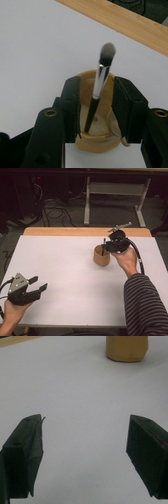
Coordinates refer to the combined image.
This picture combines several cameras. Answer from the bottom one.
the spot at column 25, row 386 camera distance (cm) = 30.1
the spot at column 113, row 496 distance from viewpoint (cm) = 18.6
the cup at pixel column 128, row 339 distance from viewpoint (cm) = 33.3
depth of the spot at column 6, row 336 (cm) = 157.0
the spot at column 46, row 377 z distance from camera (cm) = 32.2
